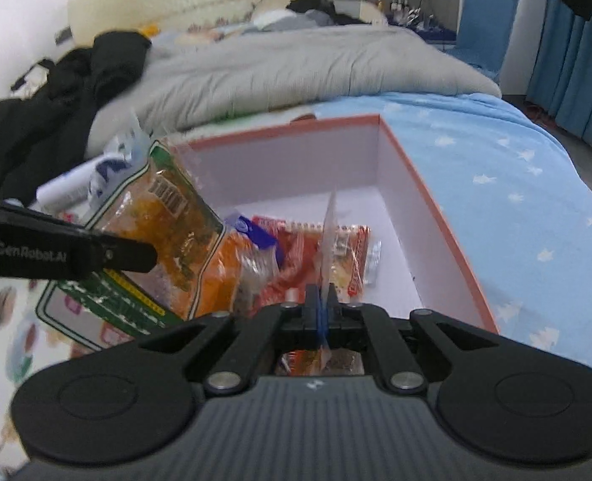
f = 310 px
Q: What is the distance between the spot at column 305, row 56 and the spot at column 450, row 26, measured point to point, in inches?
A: roughly 48.9 in
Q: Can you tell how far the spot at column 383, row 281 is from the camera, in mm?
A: I'd say 324 mm.
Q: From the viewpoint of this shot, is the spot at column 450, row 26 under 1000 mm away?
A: No.
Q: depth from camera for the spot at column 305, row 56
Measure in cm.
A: About 63.6 cm from the camera.
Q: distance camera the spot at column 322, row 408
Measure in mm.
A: Somewhere near 51 mm.
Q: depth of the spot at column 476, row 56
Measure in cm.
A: Around 114.3 cm.
